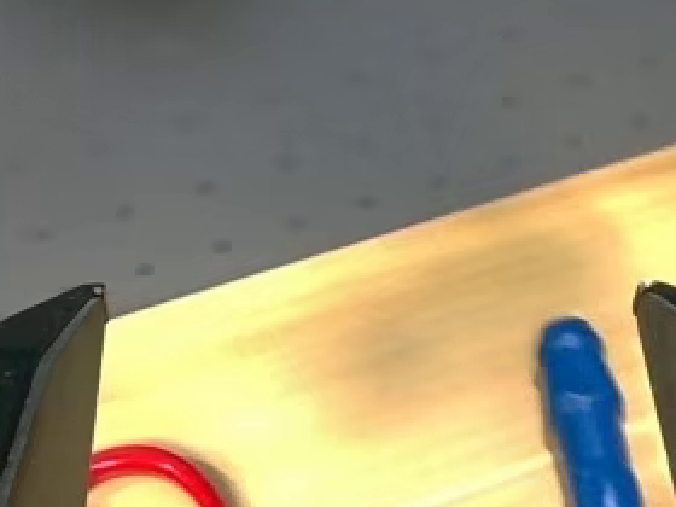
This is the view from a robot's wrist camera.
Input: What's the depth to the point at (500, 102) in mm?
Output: I'd estimate 291 mm.
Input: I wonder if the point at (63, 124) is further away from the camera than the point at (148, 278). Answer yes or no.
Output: no
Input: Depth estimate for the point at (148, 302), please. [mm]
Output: Roughly 298 mm.
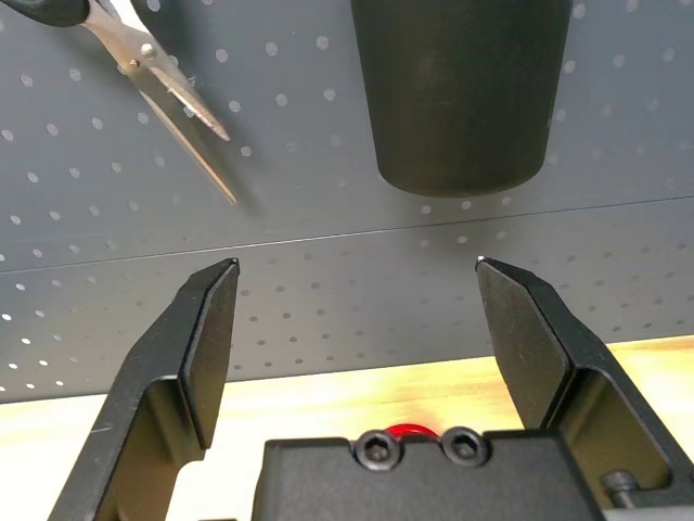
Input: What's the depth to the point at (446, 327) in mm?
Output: I'd estimate 298 mm.
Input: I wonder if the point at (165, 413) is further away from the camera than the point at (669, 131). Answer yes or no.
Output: no
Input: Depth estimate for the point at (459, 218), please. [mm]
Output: Roughly 243 mm.
